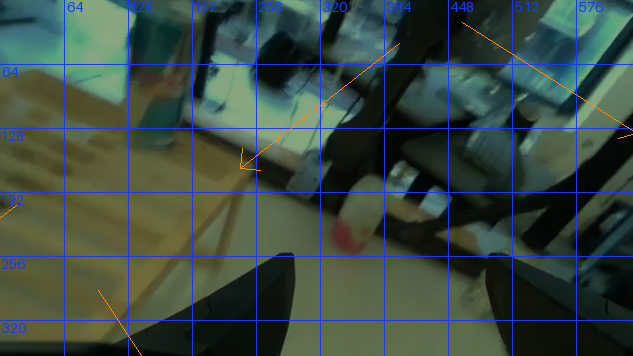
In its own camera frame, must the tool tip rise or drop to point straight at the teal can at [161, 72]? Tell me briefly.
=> Looks like up.
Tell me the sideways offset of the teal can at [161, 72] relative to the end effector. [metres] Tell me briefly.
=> About 0.176 m to the left.
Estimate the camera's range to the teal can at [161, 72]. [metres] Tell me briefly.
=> Looks like 0.316 m.
